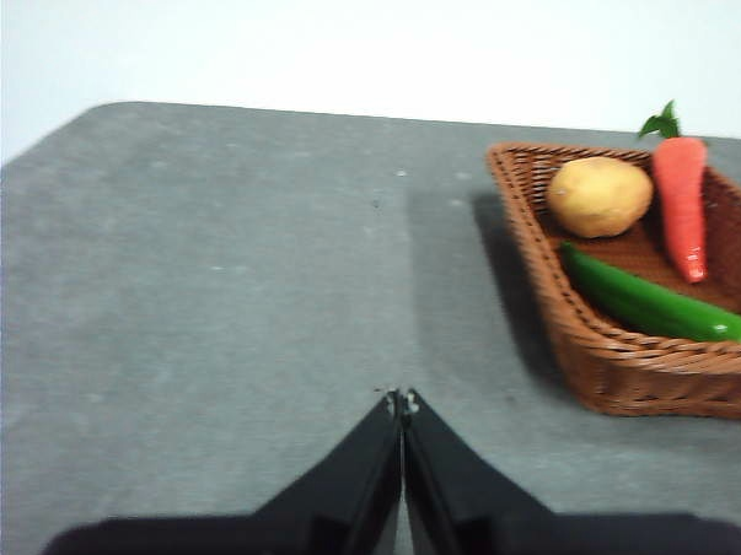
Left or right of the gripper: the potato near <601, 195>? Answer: right
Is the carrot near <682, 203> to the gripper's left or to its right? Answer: right
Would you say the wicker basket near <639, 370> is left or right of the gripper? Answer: right
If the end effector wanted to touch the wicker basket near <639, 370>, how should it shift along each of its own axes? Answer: right by 104 mm, down by 46 mm, forward by 105 mm
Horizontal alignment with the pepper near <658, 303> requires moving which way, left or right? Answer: right
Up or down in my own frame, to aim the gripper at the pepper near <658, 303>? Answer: down
